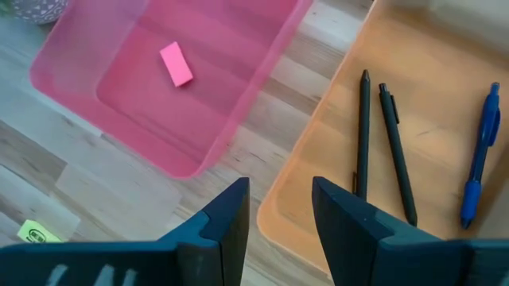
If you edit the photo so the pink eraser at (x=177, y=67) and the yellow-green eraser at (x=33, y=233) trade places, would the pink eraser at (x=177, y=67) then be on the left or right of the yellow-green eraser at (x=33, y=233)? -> left
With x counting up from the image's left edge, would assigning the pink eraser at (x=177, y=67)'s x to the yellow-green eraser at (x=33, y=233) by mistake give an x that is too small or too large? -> too large
